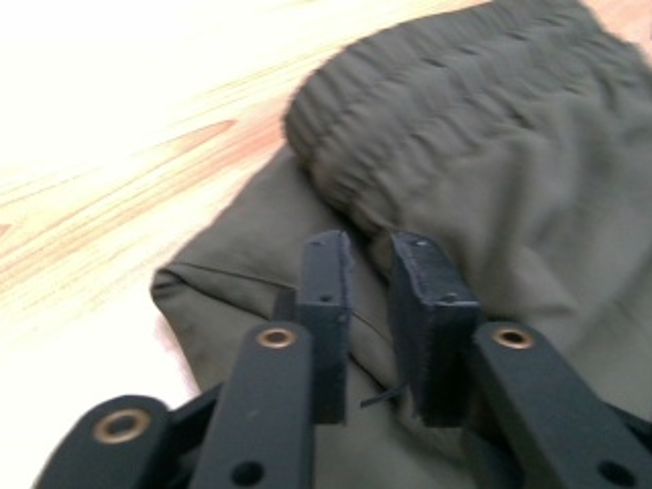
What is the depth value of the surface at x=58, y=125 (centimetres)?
17.0 centimetres.
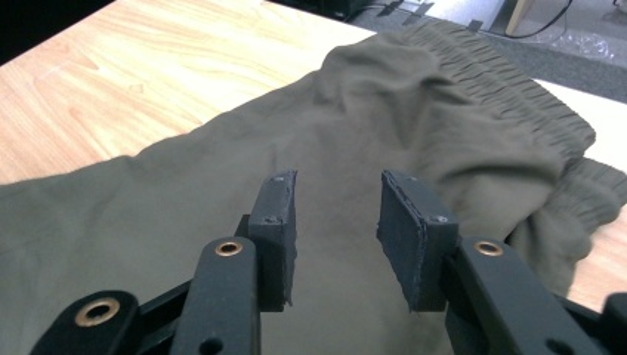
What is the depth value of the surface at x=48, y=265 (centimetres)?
22.2 centimetres.
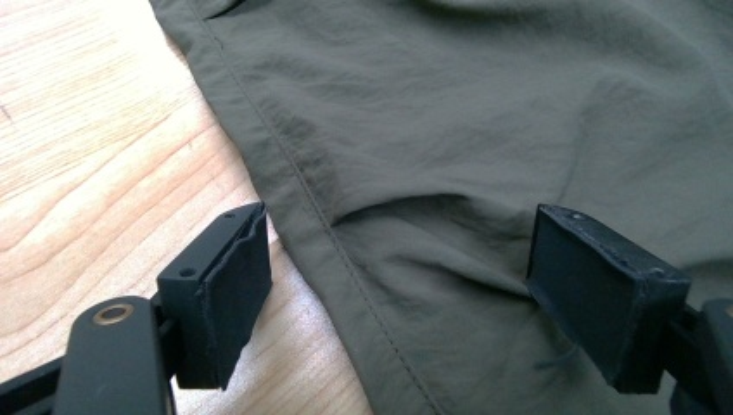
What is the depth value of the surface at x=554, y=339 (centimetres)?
8.7 centimetres.
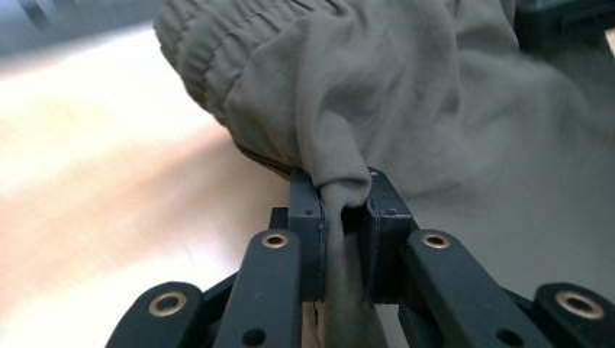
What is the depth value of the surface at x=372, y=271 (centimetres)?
8.0 centimetres.
